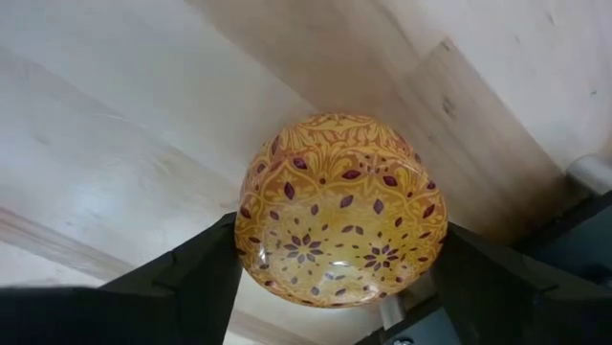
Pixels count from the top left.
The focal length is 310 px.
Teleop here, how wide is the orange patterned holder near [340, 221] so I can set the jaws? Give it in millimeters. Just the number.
58
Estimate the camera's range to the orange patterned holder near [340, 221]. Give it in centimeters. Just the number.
8.1
